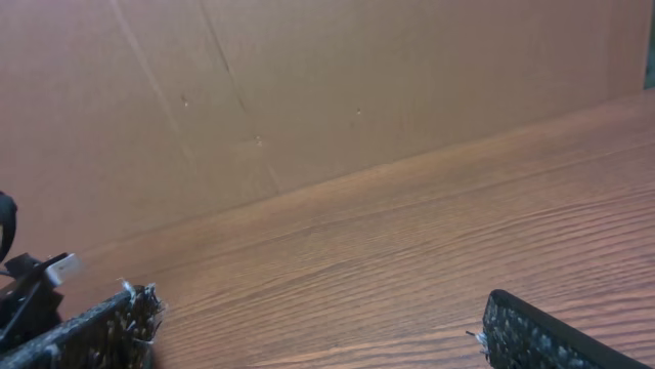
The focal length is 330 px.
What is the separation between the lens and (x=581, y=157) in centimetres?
44.6

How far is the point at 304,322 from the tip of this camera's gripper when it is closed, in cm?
27.6

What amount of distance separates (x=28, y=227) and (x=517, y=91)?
102.1cm

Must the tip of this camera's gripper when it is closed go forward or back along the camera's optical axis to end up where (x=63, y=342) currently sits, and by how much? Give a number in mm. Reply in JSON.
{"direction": "back", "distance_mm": 31}

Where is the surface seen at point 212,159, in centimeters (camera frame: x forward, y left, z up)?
(63.9, 21.6, 4.6)

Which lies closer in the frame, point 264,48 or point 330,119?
point 264,48

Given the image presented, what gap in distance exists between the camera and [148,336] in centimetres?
8.9

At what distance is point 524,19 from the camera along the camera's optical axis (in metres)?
0.520

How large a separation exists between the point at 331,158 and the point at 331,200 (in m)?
0.097

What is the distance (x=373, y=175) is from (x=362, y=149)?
0.055 metres

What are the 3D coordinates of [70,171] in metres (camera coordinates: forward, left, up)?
(0.657, 0.508, 0.023)

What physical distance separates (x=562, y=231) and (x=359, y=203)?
268 mm

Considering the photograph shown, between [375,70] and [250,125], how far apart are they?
242 millimetres

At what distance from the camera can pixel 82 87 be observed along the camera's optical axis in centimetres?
58.7

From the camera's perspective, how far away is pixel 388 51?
21.62 inches

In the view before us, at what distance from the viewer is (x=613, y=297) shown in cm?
26.5

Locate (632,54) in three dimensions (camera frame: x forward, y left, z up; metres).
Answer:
(0.535, -0.500, 0.208)

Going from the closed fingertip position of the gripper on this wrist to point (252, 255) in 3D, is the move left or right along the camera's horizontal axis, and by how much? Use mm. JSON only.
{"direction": "left", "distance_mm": 107}

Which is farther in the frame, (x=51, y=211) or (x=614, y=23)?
(x=51, y=211)

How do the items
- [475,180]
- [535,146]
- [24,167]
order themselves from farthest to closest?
1. [24,167]
2. [535,146]
3. [475,180]

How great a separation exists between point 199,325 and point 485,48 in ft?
1.927

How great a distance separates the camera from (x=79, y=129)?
620mm

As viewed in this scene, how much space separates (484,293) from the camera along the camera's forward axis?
0.307m

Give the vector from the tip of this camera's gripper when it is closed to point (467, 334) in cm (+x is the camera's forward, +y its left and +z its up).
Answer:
(18.2, -12.0, -9.2)

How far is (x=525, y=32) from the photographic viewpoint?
0.527 meters

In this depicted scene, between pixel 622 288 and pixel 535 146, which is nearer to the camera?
pixel 622 288

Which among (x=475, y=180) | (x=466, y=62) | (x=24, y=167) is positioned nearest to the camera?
(x=475, y=180)
